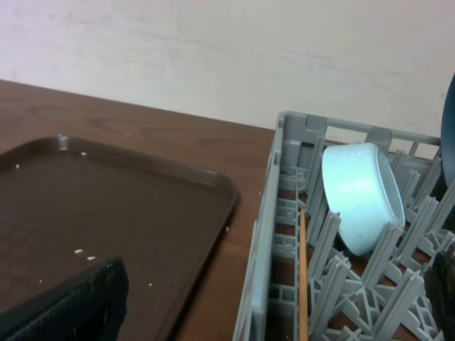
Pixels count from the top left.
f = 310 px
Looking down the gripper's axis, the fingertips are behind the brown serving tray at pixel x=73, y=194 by 23.9 centimeters.
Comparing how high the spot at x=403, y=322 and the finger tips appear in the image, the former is lower.
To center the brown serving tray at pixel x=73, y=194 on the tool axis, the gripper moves 23.4 centimeters left and 10.4 centimeters down.
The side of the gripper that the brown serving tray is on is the left.
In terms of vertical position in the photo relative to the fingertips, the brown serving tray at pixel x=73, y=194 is further up.
